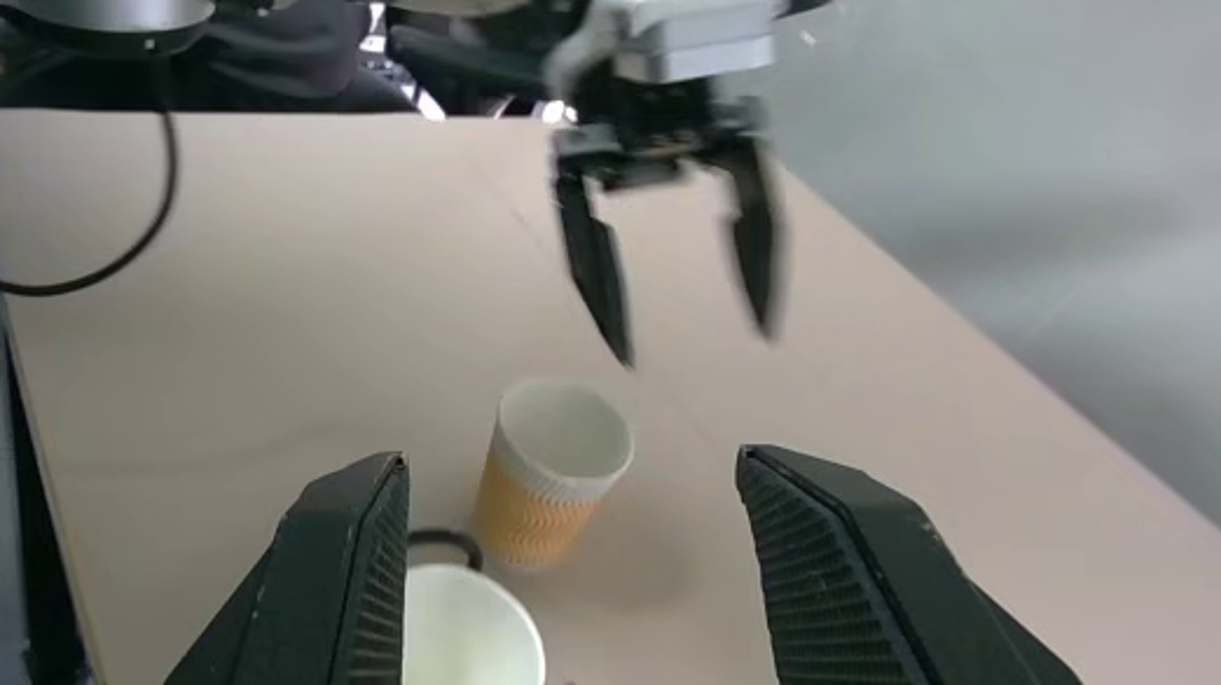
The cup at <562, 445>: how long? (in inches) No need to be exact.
4 inches
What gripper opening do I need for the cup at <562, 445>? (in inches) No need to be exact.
2 inches
